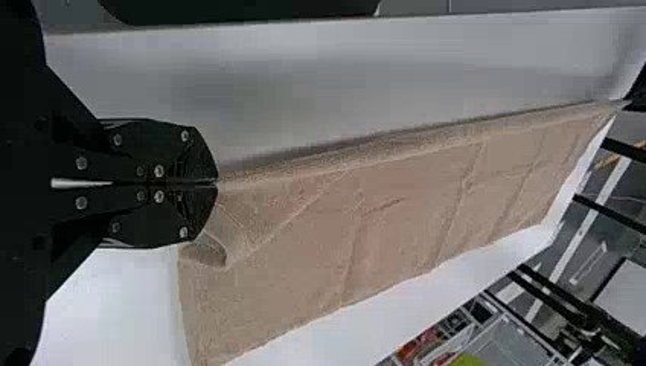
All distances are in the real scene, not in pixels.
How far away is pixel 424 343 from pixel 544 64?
1.698 metres

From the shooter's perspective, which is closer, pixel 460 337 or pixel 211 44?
pixel 211 44

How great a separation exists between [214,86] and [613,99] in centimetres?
77.0

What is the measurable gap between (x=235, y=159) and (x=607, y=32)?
1.951 ft

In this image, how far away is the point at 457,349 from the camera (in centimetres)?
211.0

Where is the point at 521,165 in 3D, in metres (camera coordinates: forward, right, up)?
(0.548, 0.323, 0.027)

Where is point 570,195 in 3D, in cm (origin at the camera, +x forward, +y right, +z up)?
(81.8, 60.5, -3.6)

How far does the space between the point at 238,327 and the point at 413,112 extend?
288 mm

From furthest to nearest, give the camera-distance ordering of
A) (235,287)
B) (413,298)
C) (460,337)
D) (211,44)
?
(460,337), (413,298), (235,287), (211,44)

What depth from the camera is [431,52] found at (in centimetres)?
31.3

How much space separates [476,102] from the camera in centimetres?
39.2

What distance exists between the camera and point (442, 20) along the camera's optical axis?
0.989ft

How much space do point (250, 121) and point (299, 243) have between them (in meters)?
0.144

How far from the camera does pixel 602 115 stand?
61.7 cm

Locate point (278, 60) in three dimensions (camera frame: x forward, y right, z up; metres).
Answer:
(0.233, -0.035, 0.085)

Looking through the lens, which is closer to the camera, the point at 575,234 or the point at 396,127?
the point at 396,127

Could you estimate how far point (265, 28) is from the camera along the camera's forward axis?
0.711 feet

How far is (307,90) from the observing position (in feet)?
0.845

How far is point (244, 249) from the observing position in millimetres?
292

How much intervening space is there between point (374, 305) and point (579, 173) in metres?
0.621

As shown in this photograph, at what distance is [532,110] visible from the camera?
483 millimetres

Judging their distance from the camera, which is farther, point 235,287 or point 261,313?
point 261,313

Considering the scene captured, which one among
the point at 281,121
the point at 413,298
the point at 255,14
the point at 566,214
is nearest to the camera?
the point at 281,121
